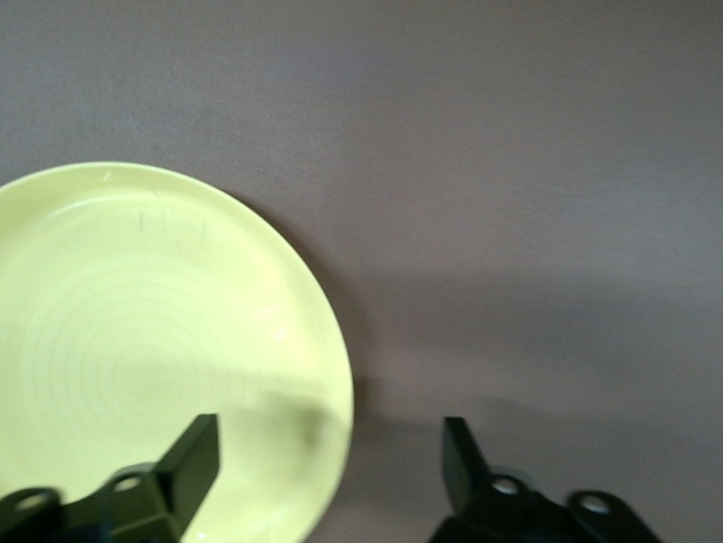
Operator: Looking at this photo, what's the depth of the yellow plate seen at (147, 351)?
Robot: Maybe 188 millimeters.
Operator: distance camera pixel (323, 295)
Robot: I'd say 176 millimeters.
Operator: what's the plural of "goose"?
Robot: the plural of goose is geese.
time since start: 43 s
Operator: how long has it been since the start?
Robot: 43 seconds
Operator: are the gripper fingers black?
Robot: yes, both of them are black.
Operator: Using depth, how far is the yellow plate seen at (147, 351) from pixel (323, 295)?
Robot: Around 82 millimeters, point to point.
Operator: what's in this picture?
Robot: a pale yellow-green plate sits on a plain grey surface, with two black gripper fingers poking in at the bottom.
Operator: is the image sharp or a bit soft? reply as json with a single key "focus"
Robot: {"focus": "a bit soft"}
